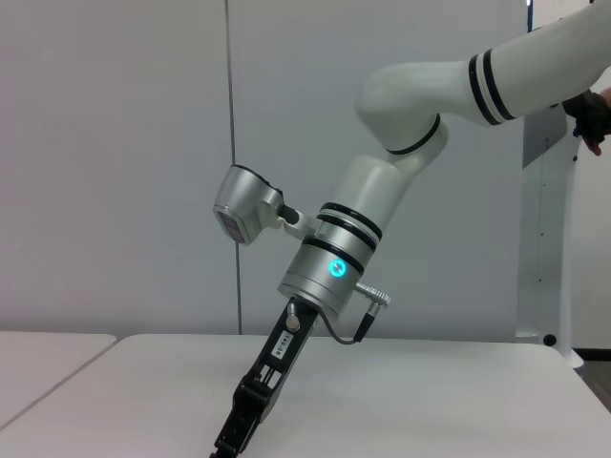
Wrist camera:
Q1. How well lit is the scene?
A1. It is lit brightly enough to see everything clearly, with soft, even light.

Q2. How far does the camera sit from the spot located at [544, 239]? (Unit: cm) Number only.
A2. 178.0

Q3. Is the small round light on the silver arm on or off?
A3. The light is on, glowing cyan blue.

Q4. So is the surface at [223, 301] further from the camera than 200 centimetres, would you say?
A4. no

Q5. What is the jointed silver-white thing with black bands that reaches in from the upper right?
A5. A robot arm

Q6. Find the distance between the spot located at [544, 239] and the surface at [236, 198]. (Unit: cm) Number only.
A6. 152.5

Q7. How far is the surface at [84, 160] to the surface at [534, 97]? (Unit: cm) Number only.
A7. 60.2

